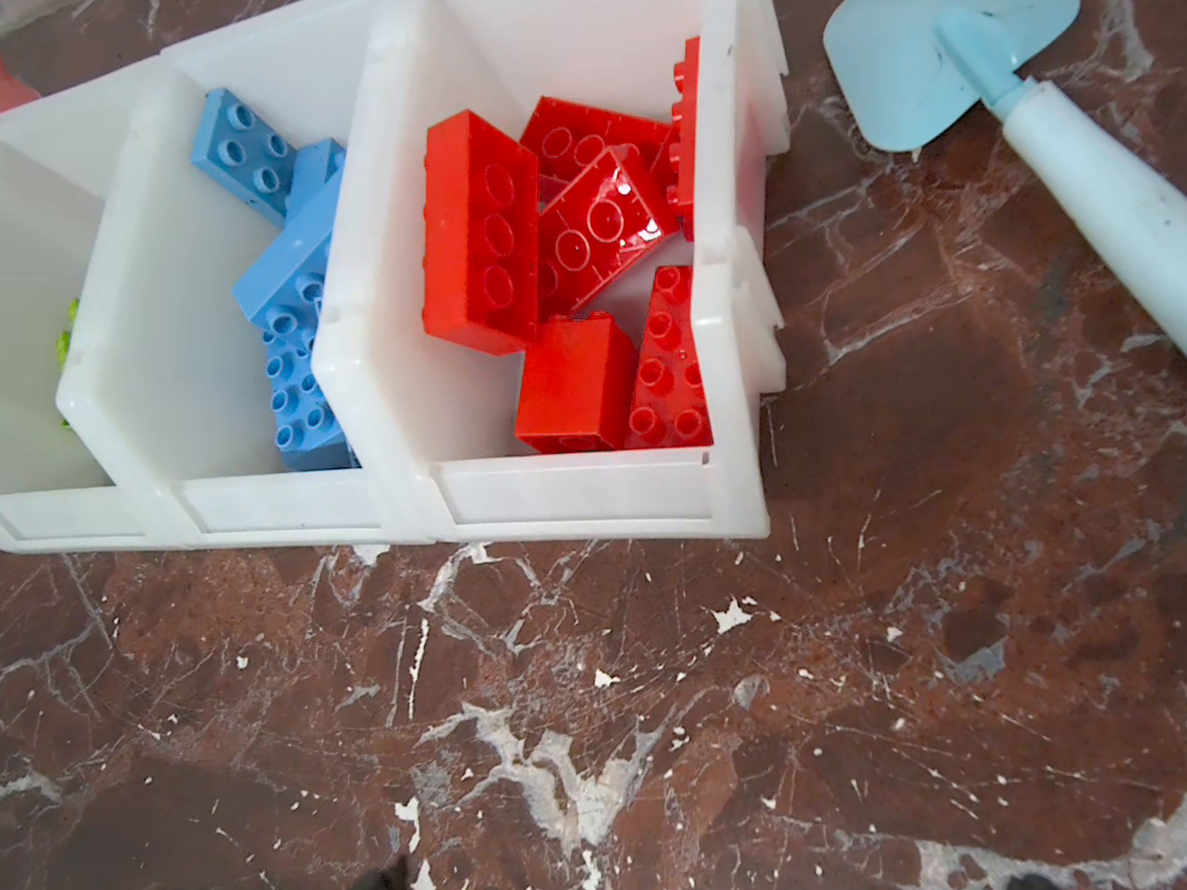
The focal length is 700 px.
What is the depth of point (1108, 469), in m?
0.204
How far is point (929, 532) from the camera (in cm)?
21.7
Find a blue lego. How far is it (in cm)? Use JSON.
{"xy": [245, 152], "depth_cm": 28.8}
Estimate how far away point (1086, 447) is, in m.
0.208
